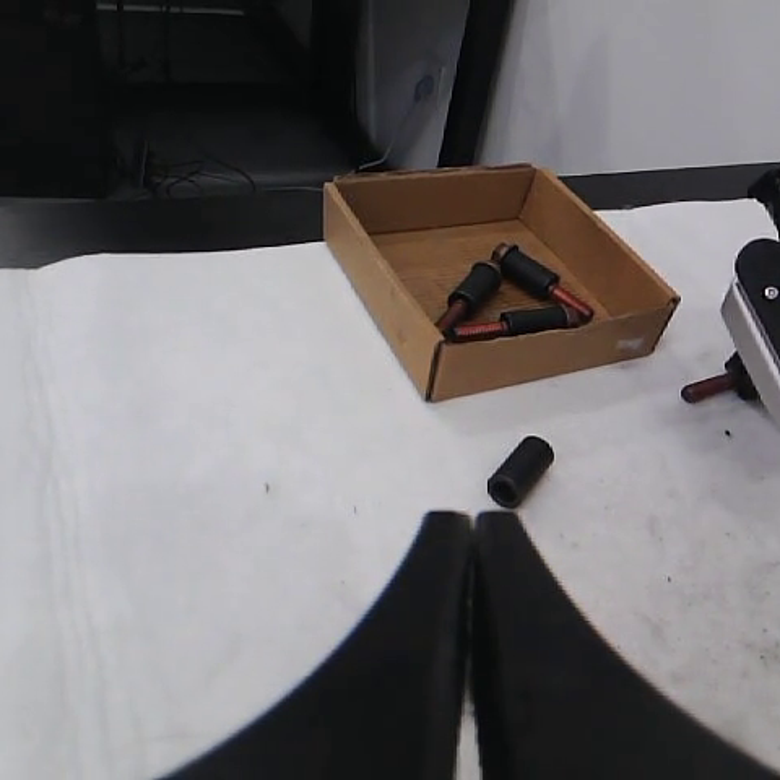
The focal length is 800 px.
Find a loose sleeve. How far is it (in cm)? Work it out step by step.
Position in the image: (520, 470)
Endpoints: (496, 501), (546, 442)
Apparent span = √((546 − 496)² + (501 − 442)²) = 77 px
True span ≈ 3.7 cm
Distance = focal length × true span ÷ apparent span = 800 × 3.7 ÷ 77 = 38.4 cm
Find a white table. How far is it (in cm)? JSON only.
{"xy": [186, 423], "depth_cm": 36.2}
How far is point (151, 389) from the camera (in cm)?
37.4
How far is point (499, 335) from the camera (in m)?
0.441
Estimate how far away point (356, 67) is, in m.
2.025
